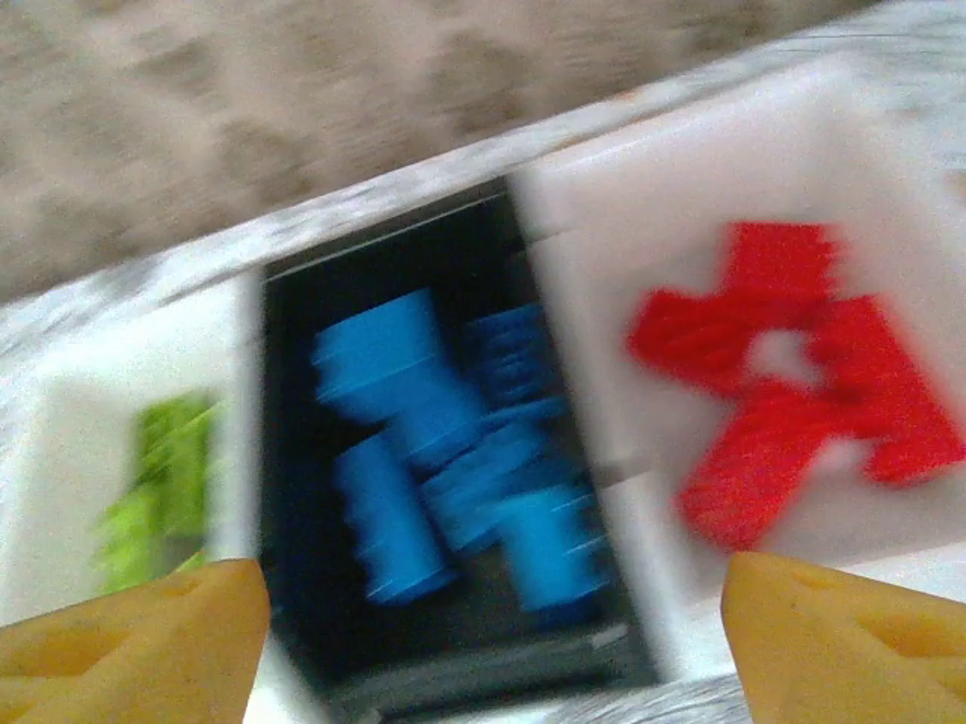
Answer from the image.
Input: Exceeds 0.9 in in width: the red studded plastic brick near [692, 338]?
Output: Yes.
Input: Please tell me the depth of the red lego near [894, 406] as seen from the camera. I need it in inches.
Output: It's about 8 in away.
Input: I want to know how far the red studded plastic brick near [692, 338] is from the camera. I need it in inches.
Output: 9 in from the camera.
